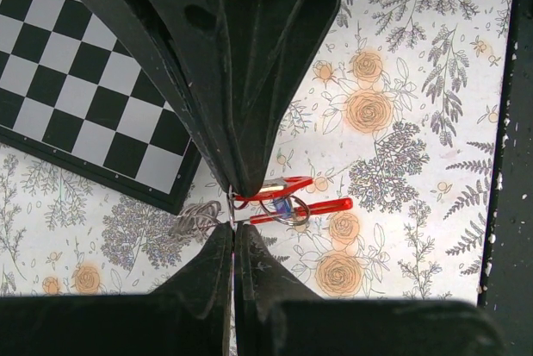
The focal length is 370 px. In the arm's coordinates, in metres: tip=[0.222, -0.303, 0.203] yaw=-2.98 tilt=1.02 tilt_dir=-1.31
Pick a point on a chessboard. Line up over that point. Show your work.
Chessboard: at (36, 80)
Going straight down, the gripper lands at: (276, 236)
Error right in the picture ≈ -0.233 m
Error up in the picture ≈ 0.153 m
Picture right, in the arm's axes = (cos(yaw), sin(yaw)) = (cos(-2.98), sin(-2.98)) = (-0.987, -0.161)
Picture up, in the arm's axes = (-sin(yaw), cos(yaw)) = (0.161, -0.987)
Move = error right × picture right + error up × picture up = -0.233 × (-0.987, -0.161) + 0.153 × (0.161, -0.987) = (0.255, -0.113) m
New position = tip + move = (0.222, -0.303) + (0.255, -0.113) = (0.477, -0.416) m
Distance to move = √(0.255² + (-0.113)²) = 0.279 m
Lined up already (within 0.02 m)? 0.279 ≥ 0.02, so no
